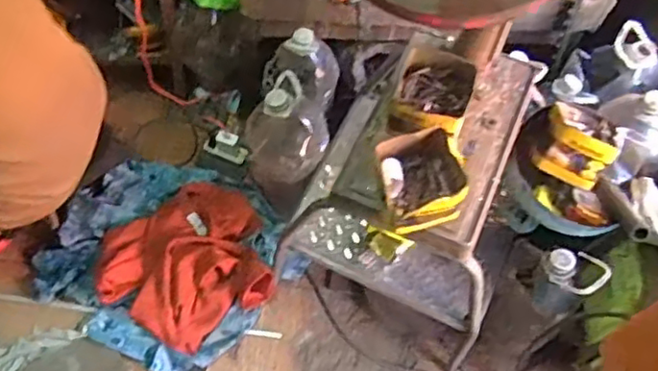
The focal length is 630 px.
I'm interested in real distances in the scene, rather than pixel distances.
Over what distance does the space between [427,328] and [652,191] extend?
1.679ft

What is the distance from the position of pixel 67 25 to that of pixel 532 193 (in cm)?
110.9

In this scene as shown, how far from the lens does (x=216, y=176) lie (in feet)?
4.69

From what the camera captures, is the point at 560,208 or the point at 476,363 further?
the point at 476,363

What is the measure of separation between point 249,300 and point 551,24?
833 mm

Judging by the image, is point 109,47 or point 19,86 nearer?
point 19,86

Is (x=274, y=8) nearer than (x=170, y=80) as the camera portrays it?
Yes

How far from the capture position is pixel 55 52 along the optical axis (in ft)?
3.63

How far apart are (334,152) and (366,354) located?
433 millimetres

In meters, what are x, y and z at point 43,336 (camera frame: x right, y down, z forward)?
(-0.588, 0.312, 1.255)

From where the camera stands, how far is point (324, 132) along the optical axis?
4.328 feet

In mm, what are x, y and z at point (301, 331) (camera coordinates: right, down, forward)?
(-61, 312, 1342)

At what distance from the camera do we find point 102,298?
4.159 feet

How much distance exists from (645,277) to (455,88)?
1.460 feet

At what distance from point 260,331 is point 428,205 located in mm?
590

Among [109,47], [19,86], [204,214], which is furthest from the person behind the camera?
[109,47]

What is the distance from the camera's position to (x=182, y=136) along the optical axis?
1.47 meters

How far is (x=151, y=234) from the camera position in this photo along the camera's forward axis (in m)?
1.33

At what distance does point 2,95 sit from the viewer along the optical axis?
3.318 ft

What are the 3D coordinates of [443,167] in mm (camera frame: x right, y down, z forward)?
(171, -26, 965)

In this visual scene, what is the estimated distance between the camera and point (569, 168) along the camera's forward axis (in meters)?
1.09

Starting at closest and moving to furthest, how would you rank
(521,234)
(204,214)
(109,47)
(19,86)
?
(19,86), (521,234), (204,214), (109,47)

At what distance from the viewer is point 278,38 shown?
138.4 cm
